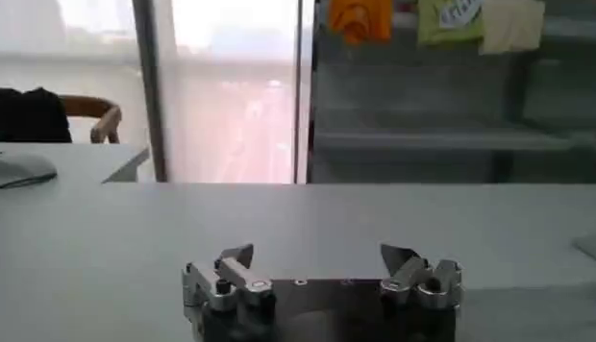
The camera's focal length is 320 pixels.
1. Looking at this photo, what's the depth of the point at (x=119, y=84)?
[a] 1498 mm
[b] 720 mm
[c] 1039 mm
a
2. Camera distance of the point at (x=34, y=183)?
[a] 237 mm
[b] 1708 mm
[c] 884 mm
[d] 458 mm
d
3. Say the depth of the point at (x=193, y=28).
[a] 1416 mm
[b] 756 mm
[c] 2653 mm
[d] 4967 mm
a
4. Is the point at (x=310, y=207) or the point at (x=128, y=168) the nearer one?
[a] the point at (x=128, y=168)
[b] the point at (x=310, y=207)
b
5. From this vantage point, how far off is the point at (x=550, y=104)?
[a] 1196 mm
[b] 643 mm
a
6. Estimate how far from the lens the point at (x=508, y=138) is.
[a] 411 mm
[b] 659 mm
[c] 1055 mm
c
